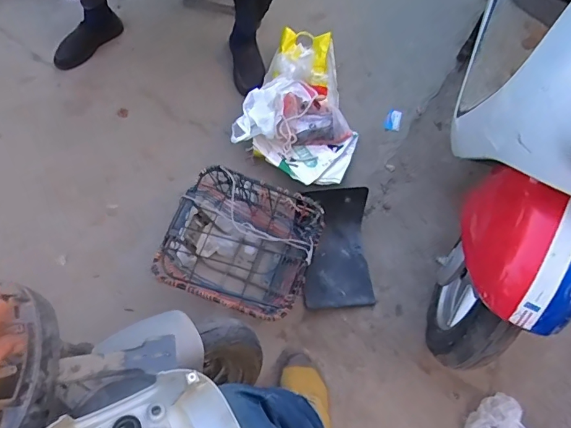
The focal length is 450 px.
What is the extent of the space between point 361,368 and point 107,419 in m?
0.702

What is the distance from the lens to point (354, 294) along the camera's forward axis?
111.5 centimetres

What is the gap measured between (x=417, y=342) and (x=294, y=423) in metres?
0.549

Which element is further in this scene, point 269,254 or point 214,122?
point 214,122

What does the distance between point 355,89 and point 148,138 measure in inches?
23.67

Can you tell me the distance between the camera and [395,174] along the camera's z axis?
1255 millimetres

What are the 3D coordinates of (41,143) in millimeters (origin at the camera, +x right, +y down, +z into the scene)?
(-671, -194, 1192)

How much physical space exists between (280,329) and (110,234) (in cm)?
48.2

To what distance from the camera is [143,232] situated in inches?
44.89

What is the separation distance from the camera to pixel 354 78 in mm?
1321

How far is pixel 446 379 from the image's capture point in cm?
106.0

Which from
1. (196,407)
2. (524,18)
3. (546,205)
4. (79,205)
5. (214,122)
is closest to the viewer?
(196,407)

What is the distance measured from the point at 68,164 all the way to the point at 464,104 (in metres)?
0.969

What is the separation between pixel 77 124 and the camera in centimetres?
119.3

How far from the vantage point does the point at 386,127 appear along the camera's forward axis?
130.0 centimetres

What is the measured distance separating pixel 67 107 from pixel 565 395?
143.2cm

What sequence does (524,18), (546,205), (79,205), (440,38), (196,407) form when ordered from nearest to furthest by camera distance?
(196,407), (546,205), (524,18), (79,205), (440,38)

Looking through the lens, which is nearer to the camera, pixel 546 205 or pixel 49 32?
pixel 546 205

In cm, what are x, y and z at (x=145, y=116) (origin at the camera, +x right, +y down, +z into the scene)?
(-39.1, -27.2, 123.5)

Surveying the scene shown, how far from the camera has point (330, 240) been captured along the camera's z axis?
114.7 centimetres

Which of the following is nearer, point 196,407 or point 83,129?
point 196,407

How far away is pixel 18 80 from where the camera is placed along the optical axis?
1263 mm

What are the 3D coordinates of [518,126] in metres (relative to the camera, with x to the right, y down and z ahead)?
(0.324, -0.122, 0.656)
